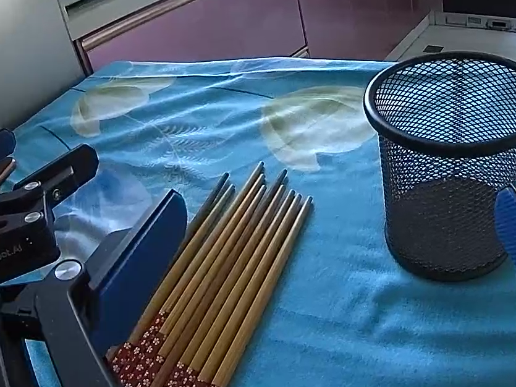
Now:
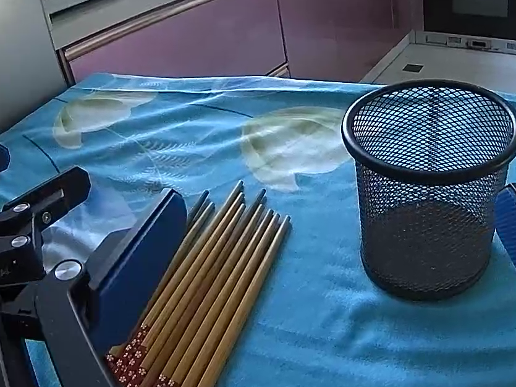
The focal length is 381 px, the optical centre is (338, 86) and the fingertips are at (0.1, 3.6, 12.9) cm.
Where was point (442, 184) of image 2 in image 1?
[468, 157]
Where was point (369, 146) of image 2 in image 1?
[392, 120]
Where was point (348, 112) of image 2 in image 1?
[370, 85]
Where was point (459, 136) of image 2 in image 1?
[484, 109]
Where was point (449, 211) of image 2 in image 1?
[475, 186]
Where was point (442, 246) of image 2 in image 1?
[468, 225]
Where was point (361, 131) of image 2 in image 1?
[384, 105]
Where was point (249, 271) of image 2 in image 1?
[270, 253]
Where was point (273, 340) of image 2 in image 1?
[294, 325]
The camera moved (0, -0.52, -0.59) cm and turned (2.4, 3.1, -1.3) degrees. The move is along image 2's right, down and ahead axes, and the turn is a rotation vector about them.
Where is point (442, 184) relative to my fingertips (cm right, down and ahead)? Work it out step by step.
Match in image 1: (468, 157)
Lens distortion: small
Corrected for the turn = (468, 157) rotated by (-2.4, -3.1, 1.3) degrees = (445, 175)
Parallax in y = 175 - 184 = -9 px, too small to triangulate
Depth: about 14.3 cm
Right of the camera: about 4.1 cm
Down from the camera: about 3.9 cm
From the fingertips = (right, down, depth) - fingertips = (4.1, 3.9, 14.3) - (0.1, 3.6, 12.9) = (4.0, 0.3, 1.4) cm
Would the fingertips close on that exact spot? maybe
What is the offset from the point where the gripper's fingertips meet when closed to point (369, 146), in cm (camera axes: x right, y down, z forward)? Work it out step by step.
Match in image 1: (392, 120)
Lens distortion: small
Corrected for the turn = (392, 120) rotated by (-2.4, -3.1, 1.3) degrees = (370, 137)
Parallax in y = 137 - 146 = -9 px, too small to triangulate
Depth: about 19.9 cm
Right of the camera = (x - centre x) * depth / focal length = (369 - 338) * 19.9 / 381 = 1.6 cm
Down from the camera = (y - centre y) * depth / focal length = (146 - 86) * 19.9 / 381 = 3.1 cm
From the fingertips = (right, down, depth) - fingertips = (1.6, 3.1, 19.9) - (0.1, 3.6, 12.9) = (1.5, -0.5, 7.0) cm
Would the fingertips close on that exact spot? no
